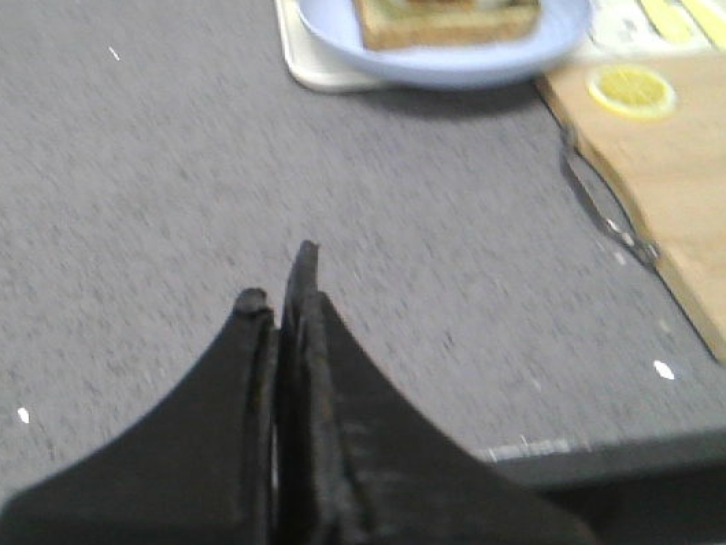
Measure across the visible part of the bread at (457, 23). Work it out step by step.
Actual size ~ 12.8 cm
Edge pixels: (356, 11), (524, 32)
Size in pixels = sqrt((524 - 356)**2 + (32 - 11)**2) = 169 px
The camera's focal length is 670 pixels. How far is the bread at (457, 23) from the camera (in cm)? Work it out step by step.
Depth = focal length * actual size / size in pixels = 670 * 12.8 / 169 = 50.7 cm
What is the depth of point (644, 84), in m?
0.47
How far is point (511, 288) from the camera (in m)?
0.37
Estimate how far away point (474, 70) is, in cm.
44.2
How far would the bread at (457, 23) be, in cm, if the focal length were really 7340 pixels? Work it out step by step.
Depth = focal length * actual size / size in pixels = 7340 * 12.8 / 169 = 555.9 cm
